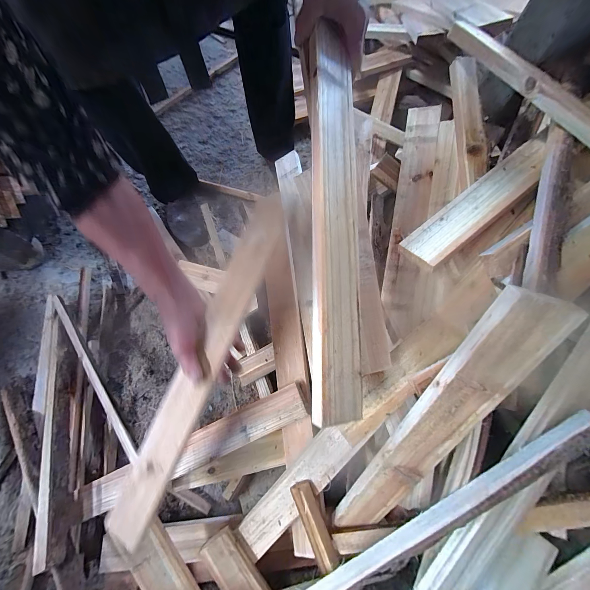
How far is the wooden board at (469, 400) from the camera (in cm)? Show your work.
Endpoints: (561, 299), (335, 525)
Real size ≈ 33.6 cm
Size in pixels = √((561 − 335)² + (525 − 299)²) = 320 px
Focal length ≈ 260 px
Depth = focal length × real size ÷ size in pixels = 260 × 33.6 ÷ 320 = 27.3 cm
